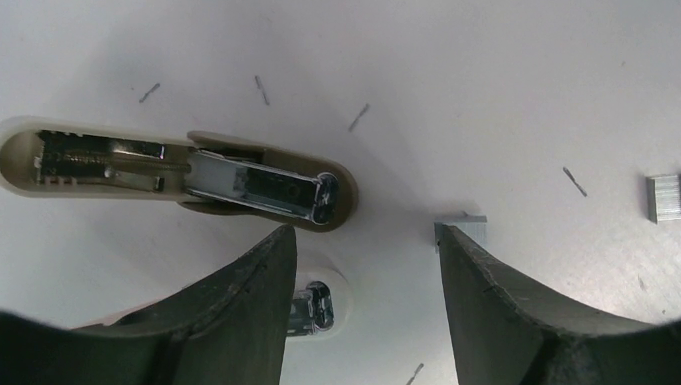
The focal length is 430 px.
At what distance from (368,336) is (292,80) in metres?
0.105

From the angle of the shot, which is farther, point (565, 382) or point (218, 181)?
point (218, 181)

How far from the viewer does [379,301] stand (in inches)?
6.65

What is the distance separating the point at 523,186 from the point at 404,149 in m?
0.045

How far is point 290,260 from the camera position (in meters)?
0.136

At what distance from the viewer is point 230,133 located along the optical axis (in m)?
0.179

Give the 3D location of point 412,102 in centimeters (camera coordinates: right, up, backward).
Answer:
(2.7, 3.3, -15.7)

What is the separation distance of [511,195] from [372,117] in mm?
59

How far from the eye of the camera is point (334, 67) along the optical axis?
164 millimetres

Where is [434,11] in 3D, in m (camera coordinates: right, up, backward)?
(0.034, 0.065, -0.152)

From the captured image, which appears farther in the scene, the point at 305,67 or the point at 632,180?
the point at 305,67

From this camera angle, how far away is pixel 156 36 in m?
0.184

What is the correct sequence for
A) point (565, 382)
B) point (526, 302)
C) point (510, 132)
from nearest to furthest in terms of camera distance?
point (565, 382), point (526, 302), point (510, 132)

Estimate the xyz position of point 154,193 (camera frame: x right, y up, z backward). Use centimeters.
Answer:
(-6.4, 0.0, -15.3)

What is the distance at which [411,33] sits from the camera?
15.5 cm

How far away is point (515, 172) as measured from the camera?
0.491 ft

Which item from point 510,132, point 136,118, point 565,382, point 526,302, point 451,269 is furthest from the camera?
point 136,118

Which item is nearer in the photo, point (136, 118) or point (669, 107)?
point (669, 107)

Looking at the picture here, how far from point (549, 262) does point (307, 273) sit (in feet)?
0.301

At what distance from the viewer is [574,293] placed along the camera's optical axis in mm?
148

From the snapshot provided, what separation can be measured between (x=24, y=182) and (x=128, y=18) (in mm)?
92

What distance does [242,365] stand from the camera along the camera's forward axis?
0.088 m

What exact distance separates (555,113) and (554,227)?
4.0 centimetres
